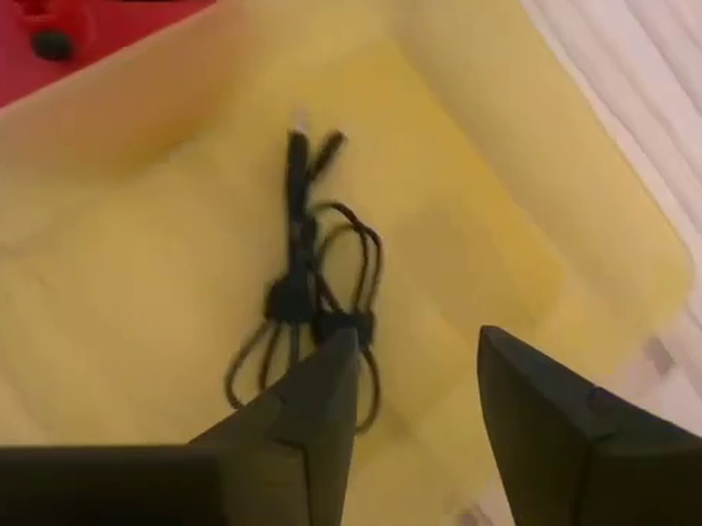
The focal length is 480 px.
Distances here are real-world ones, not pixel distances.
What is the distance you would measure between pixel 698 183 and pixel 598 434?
0.882ft

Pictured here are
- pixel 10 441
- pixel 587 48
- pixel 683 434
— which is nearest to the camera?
pixel 683 434

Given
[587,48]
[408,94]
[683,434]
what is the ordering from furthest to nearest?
[587,48] → [408,94] → [683,434]

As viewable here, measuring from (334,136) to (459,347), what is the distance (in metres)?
0.12

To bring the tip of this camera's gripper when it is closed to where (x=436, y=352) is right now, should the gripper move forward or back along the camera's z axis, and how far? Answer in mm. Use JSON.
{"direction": "forward", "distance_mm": 109}

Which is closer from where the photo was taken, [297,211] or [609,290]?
[297,211]

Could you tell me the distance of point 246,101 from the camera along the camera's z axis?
0.729 ft

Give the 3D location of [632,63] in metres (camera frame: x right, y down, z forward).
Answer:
(0.163, -0.115, 0.263)

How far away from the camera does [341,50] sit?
0.768ft

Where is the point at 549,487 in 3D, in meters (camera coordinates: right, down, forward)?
(0.031, 0.035, 0.071)

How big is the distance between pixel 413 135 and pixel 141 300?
145mm

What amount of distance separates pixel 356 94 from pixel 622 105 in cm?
15.3

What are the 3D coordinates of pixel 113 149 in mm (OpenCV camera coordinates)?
(-99, -47, 203)

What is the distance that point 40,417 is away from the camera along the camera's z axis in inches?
7.45

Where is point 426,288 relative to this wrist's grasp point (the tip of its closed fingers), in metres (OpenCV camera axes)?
(0.019, -0.007, 0.113)

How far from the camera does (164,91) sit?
199 mm

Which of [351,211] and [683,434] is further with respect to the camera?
[351,211]

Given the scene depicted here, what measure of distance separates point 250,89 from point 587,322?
0.654 ft

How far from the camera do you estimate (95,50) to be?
0.19m

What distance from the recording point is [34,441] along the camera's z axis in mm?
188

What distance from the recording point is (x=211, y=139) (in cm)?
21.7

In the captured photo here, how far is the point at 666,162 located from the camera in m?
0.26

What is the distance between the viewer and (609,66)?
0.853 feet

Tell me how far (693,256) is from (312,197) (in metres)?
0.21

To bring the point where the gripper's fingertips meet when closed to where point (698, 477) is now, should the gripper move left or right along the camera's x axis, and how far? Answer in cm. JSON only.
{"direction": "right", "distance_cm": 1.6}

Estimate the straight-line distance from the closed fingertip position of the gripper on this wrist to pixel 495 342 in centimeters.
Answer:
1.9

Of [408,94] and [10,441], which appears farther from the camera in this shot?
[408,94]
